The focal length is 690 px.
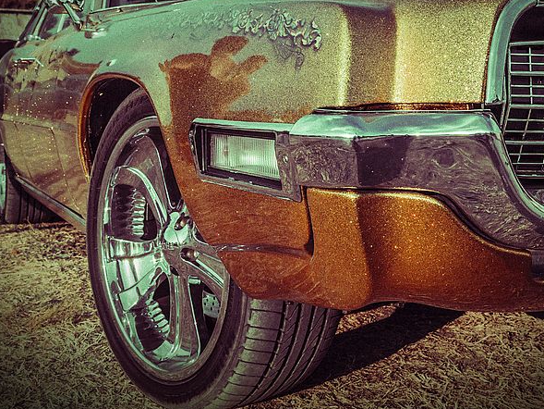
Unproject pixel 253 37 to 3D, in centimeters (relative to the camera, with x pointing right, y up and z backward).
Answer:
(-4, 37, -153)

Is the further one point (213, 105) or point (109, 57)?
point (109, 57)

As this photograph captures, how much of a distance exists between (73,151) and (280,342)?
122 cm

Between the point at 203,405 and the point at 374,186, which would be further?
the point at 203,405

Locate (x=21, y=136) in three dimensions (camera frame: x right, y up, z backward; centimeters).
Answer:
(-120, 33, -338)

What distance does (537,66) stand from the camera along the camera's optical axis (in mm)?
1540

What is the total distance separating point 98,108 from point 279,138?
47.0 inches

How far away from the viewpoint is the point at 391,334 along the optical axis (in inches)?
97.6

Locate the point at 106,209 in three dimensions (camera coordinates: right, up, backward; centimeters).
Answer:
(-52, -2, -220)

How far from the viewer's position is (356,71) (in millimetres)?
1344

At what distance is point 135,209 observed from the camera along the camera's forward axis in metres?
2.24

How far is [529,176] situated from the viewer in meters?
1.53

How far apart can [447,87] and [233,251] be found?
0.61 m

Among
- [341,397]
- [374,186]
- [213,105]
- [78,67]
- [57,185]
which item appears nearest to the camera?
[374,186]

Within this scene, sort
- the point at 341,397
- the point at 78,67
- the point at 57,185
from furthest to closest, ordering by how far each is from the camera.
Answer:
1. the point at 57,185
2. the point at 78,67
3. the point at 341,397

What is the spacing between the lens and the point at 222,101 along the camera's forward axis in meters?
1.56

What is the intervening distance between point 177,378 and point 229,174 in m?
0.65

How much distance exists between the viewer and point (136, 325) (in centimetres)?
216

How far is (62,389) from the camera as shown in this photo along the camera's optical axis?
2.16 m

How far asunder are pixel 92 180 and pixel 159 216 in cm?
31

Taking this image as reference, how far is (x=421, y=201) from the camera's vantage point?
131cm

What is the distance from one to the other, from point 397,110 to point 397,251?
274 millimetres

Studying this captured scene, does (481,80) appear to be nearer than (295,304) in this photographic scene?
Yes
